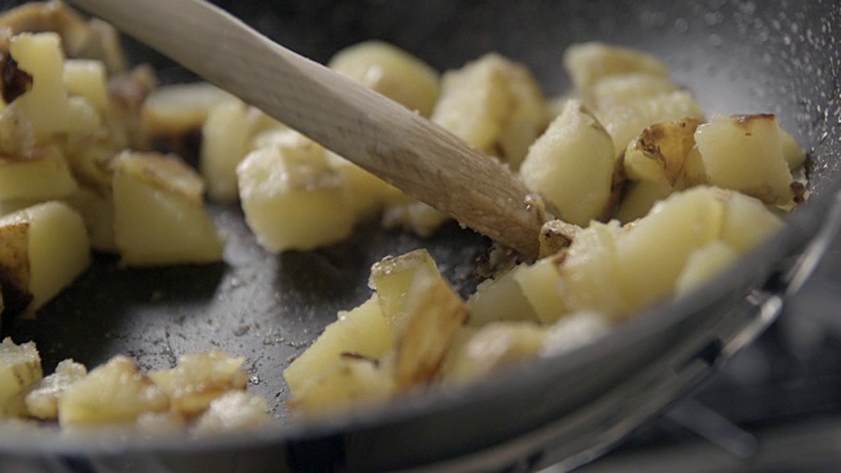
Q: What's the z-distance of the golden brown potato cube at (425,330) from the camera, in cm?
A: 27.4
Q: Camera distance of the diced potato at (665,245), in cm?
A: 28.5
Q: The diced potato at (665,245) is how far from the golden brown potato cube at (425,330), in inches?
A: 1.8
